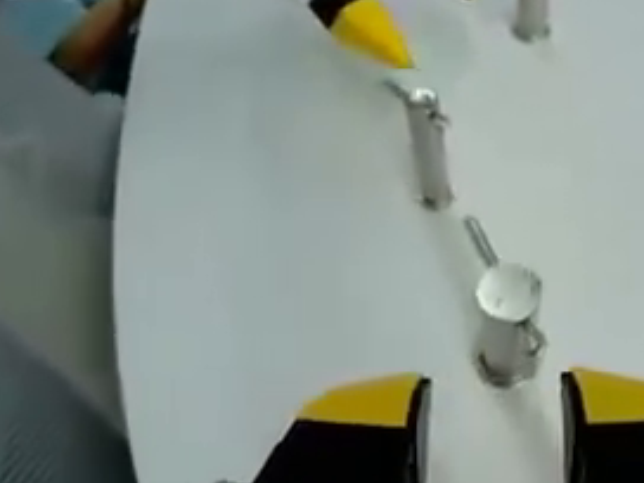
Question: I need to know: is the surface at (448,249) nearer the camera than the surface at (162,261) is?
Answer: yes

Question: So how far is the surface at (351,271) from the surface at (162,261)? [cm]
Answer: about 10.7 cm

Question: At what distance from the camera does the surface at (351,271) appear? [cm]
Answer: about 23.0 cm

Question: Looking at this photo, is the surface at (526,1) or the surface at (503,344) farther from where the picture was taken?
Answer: the surface at (526,1)

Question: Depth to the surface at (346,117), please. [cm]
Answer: about 28.6 cm

